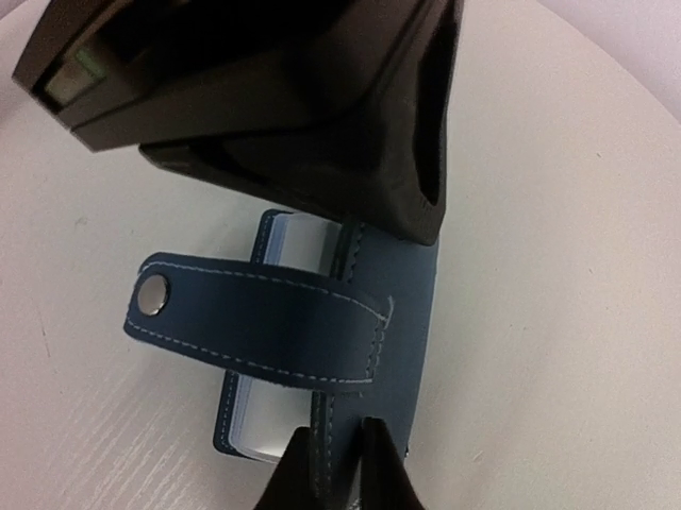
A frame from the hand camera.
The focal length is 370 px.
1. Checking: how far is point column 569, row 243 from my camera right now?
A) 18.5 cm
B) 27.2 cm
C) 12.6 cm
A
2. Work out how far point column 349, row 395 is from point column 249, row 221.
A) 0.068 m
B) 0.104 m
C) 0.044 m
B
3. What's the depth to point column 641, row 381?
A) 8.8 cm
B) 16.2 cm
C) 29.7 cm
B
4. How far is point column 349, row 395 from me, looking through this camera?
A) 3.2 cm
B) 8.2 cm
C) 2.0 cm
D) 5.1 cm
B
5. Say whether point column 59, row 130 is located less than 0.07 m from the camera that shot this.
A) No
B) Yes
A
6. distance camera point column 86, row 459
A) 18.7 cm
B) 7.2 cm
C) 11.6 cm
C
